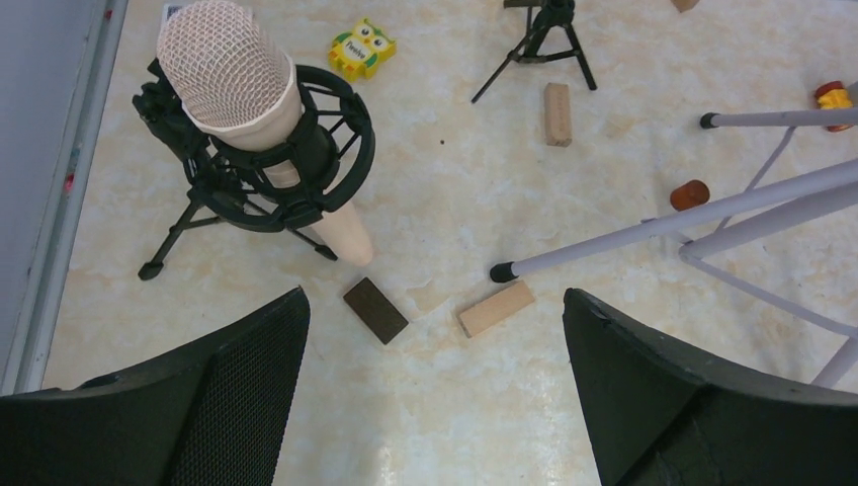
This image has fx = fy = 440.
Operator: If this photo were mirrored left to right, would the small black tripod at (186, 228) end up on the left half?
Robot: No.
Operator: Looking at this photo directly, which side of the picture is the beige microphone at (238, 91) on, right or left?
Robot: Left.
Operator: Turning the photo upside down by spinning it 180 degrees, on which side would the beige microphone at (238, 91) appear, left or right?
Robot: Right.
Operator: If the robot turns its camera a little to the left, does the small black tripod at (186, 228) move toward the middle of the view?
Robot: Yes.
